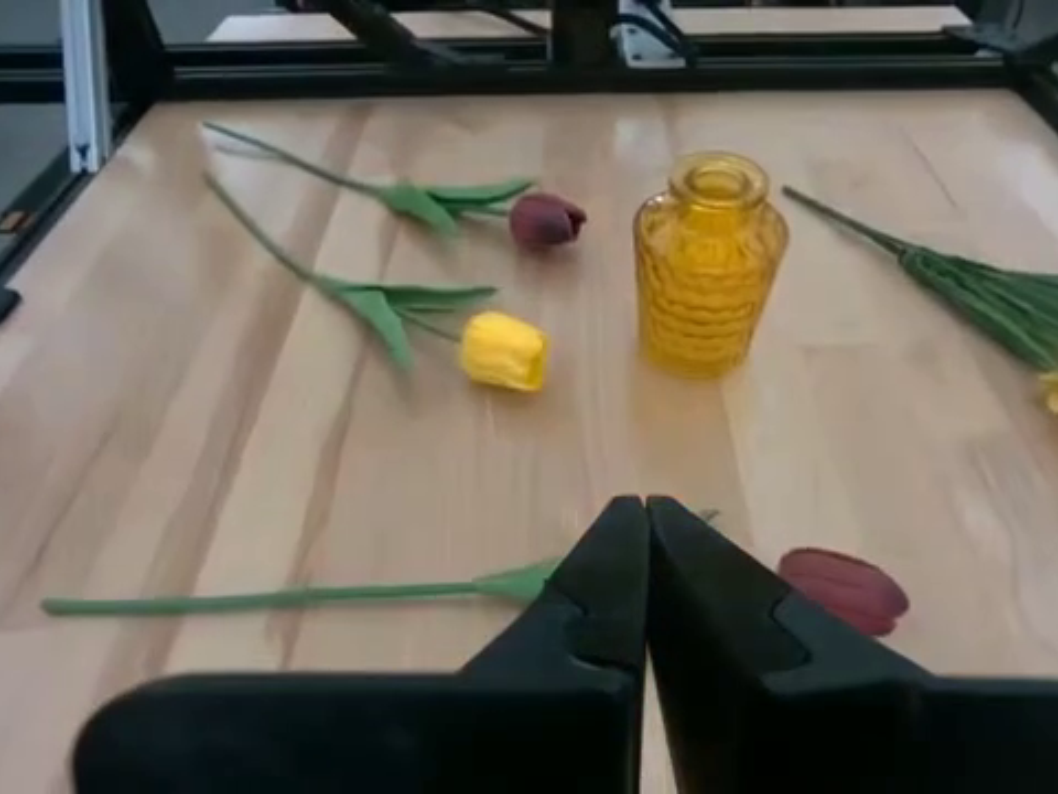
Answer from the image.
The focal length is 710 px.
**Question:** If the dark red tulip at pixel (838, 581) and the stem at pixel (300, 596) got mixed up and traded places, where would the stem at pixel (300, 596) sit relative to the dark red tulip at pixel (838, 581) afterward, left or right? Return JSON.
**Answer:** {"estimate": "right"}

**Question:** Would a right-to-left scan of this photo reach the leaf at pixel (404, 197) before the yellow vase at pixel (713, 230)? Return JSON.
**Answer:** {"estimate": "no"}

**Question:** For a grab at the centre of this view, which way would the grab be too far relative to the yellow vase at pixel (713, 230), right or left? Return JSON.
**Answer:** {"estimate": "left"}

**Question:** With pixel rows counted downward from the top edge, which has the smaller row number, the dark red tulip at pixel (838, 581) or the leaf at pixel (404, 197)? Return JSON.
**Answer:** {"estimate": "the leaf"}

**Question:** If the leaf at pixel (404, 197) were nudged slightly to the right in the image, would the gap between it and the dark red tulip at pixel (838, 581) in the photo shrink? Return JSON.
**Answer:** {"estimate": "yes"}

